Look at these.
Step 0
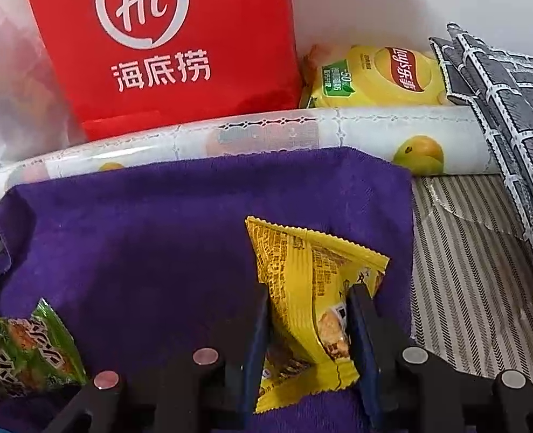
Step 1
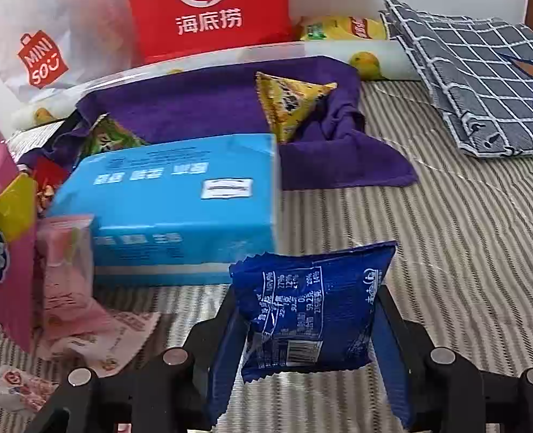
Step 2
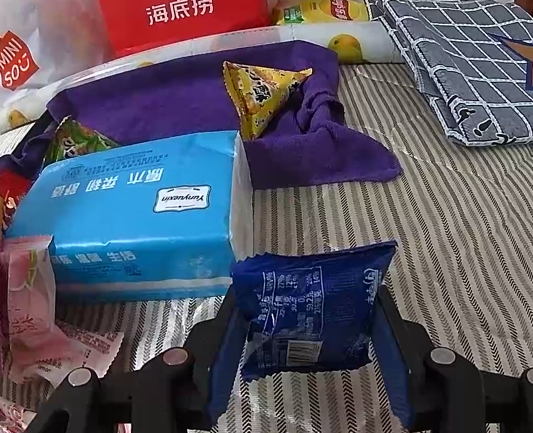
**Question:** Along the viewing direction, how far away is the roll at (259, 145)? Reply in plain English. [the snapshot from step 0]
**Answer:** Maybe 0.238 m.

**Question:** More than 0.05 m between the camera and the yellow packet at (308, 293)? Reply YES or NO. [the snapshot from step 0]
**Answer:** YES

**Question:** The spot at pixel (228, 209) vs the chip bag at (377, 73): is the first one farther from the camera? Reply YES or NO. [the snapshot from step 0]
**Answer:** NO

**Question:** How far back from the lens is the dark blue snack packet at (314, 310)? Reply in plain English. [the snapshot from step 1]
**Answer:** Its depth is about 0.102 m.

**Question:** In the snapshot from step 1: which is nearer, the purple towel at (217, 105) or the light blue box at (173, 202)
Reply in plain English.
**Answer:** Should be the light blue box.

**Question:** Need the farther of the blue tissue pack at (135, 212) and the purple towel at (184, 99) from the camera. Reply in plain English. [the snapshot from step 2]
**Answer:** The purple towel.

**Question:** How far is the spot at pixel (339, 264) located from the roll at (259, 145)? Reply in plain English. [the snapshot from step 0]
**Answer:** It's about 0.139 m.

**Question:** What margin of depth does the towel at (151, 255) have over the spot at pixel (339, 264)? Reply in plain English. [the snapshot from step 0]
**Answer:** The towel at (151, 255) sits 0.108 m further back.

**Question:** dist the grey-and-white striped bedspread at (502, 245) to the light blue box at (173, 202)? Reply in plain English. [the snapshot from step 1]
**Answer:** Roughly 0.219 m in a straight line.

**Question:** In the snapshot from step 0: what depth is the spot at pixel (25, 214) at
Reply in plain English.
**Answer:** The depth is 0.268 m.

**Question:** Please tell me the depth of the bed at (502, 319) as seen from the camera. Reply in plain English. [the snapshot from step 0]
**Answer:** The bed at (502, 319) sits about 0.161 m away.

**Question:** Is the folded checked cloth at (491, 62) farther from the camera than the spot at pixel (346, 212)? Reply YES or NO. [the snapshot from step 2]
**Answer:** YES

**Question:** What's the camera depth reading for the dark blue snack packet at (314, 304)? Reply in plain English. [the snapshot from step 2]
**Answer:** It's about 0.102 m away.

